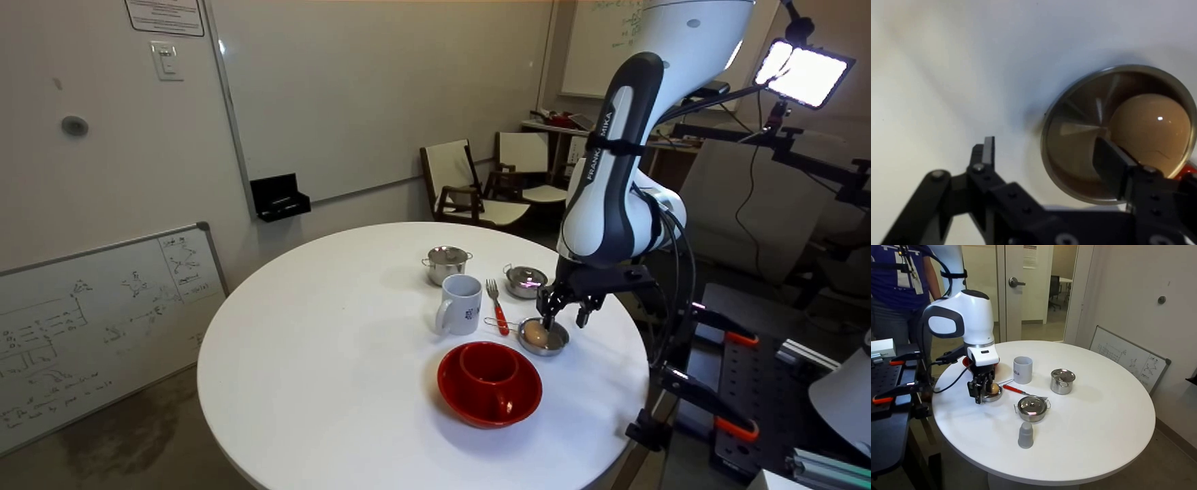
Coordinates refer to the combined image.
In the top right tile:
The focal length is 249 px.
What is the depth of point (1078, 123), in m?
0.174
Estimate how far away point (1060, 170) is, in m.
0.187
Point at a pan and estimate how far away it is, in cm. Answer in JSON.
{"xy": [1072, 149], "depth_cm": 18.1}
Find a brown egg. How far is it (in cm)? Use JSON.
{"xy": [1148, 131], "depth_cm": 15.8}
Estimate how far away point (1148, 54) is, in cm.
16.9
